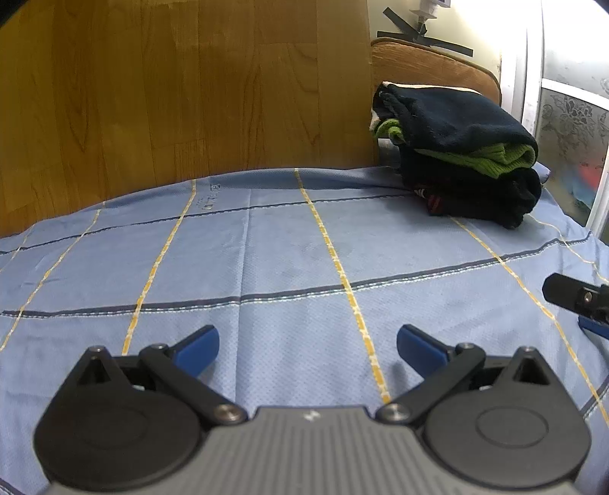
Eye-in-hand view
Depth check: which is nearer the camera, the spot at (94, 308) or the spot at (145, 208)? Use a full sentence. In the comparison between the spot at (94, 308) and the spot at (145, 208), the closer to the camera is the spot at (94, 308).
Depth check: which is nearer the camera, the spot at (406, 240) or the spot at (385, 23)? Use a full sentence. In the comparison between the spot at (406, 240) and the spot at (385, 23), the closer to the camera is the spot at (406, 240).
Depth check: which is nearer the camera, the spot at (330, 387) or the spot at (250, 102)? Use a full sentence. In the comparison between the spot at (330, 387) and the spot at (250, 102), the closer to the camera is the spot at (330, 387).
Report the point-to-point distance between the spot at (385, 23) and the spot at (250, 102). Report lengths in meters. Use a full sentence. In the real scene, the spot at (385, 23) and the spot at (250, 102) are separated by 0.281 meters, point to point.
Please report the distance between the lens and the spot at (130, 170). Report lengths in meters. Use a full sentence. As far as I can tell, the spot at (130, 170) is 0.386 meters from the camera.
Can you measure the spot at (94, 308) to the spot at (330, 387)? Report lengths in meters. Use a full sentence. The distance of the spot at (94, 308) from the spot at (330, 387) is about 0.193 meters.
